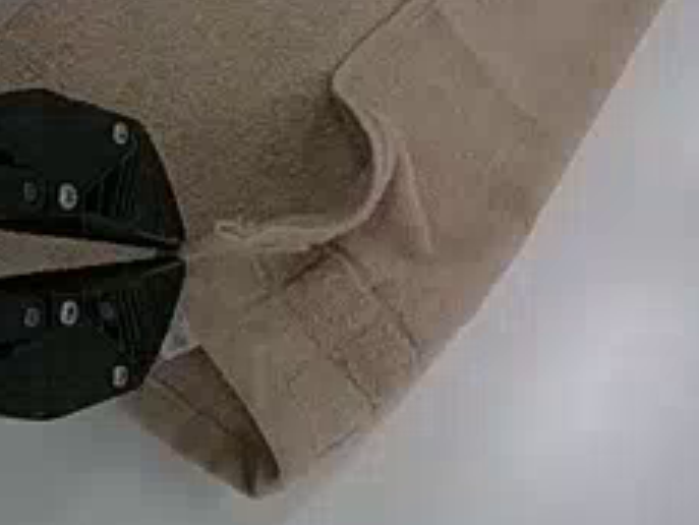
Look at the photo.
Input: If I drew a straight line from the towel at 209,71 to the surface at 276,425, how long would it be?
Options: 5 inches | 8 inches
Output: 5 inches
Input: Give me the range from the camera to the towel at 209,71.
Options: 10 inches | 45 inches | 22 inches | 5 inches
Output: 10 inches
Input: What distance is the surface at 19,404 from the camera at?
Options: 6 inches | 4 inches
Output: 6 inches
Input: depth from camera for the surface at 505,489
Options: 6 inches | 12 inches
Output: 12 inches
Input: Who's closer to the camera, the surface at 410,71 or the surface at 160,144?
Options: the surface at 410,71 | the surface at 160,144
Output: the surface at 160,144
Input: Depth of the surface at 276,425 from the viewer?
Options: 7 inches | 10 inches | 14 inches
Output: 10 inches
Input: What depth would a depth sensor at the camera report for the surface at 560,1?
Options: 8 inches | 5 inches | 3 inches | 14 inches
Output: 14 inches
